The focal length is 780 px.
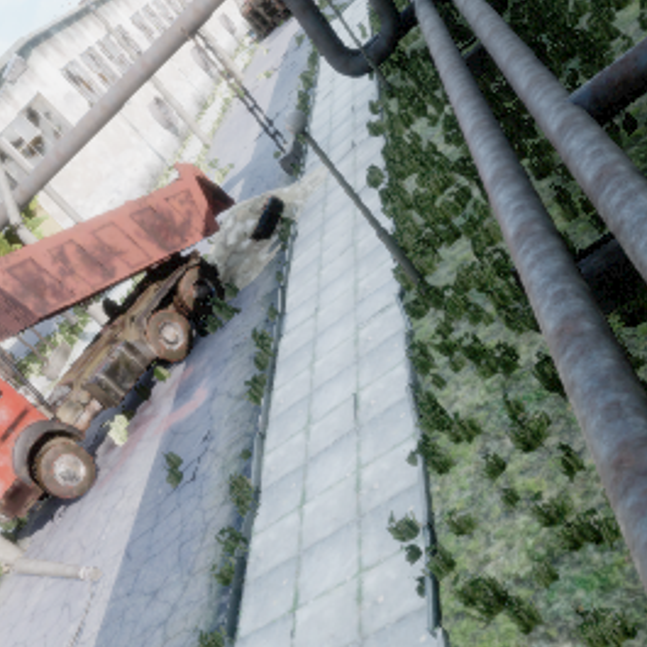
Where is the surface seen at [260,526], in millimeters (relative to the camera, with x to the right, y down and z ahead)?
(-934, 3001, 11156)

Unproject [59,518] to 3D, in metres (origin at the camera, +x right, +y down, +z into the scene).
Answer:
(-6.13, 4.58, 17.74)

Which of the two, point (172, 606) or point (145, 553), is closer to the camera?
point (172, 606)

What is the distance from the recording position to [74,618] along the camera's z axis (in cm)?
1318

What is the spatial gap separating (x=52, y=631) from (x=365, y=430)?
23.6 ft

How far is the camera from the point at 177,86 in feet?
213

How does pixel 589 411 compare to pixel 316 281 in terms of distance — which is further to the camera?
pixel 316 281

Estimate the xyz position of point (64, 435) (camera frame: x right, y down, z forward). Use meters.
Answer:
(-6.01, 2.70, 18.19)

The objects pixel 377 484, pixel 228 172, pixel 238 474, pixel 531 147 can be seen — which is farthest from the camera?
pixel 228 172

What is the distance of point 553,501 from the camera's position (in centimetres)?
711

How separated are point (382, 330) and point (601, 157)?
4903 millimetres

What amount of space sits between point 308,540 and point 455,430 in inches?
97.0

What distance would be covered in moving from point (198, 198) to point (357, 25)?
22.7 m

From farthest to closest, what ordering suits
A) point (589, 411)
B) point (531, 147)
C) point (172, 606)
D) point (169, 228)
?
point (169, 228), point (531, 147), point (172, 606), point (589, 411)

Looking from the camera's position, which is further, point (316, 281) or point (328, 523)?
point (316, 281)

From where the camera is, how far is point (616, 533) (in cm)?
656

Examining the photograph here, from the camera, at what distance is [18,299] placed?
17773 mm

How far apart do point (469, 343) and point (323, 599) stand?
13.9 feet

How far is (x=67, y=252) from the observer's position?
61.5 feet

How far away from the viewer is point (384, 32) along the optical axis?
83.5 feet

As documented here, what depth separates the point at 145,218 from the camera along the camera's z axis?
20214 mm

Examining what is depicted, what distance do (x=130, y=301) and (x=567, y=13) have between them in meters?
12.2

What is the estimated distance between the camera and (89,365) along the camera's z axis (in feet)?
63.3
